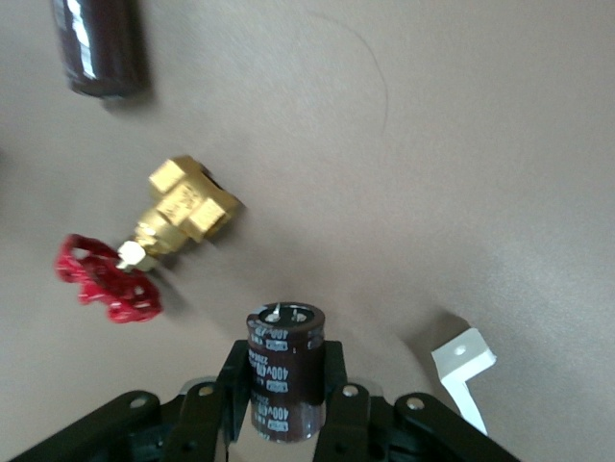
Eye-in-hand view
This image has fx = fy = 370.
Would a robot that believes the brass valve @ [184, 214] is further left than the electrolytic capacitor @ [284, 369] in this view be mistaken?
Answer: no
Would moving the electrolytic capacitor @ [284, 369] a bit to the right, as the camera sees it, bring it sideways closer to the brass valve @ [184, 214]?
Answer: no
